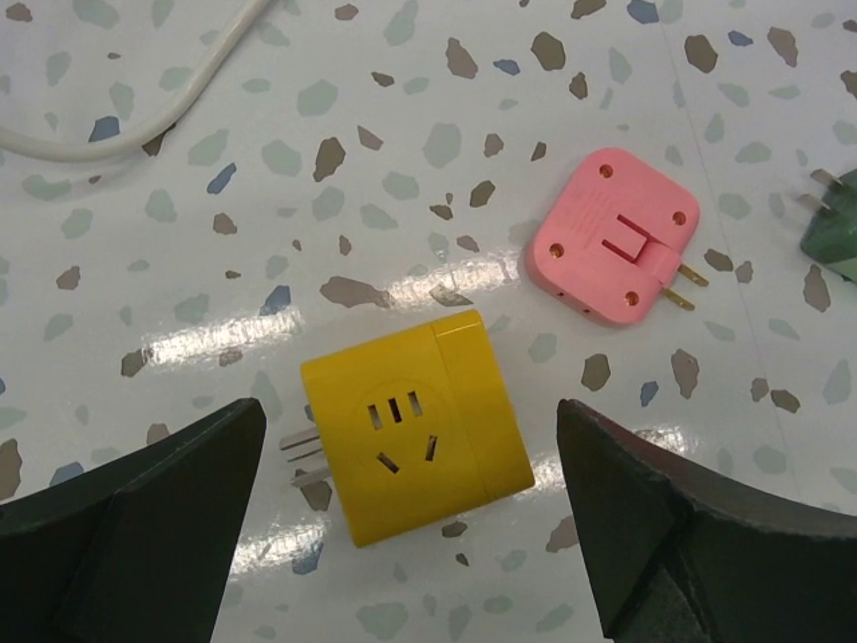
Operator: Starting at the pink adapter seen at (615, 235) in the picture, which horizontal direction leads away from the green plug, right or left?
Robot: left
Operator: If you stood facing the lens, would the pink adapter seen at (615, 235) be on your right compared to the green plug?
Robot: yes
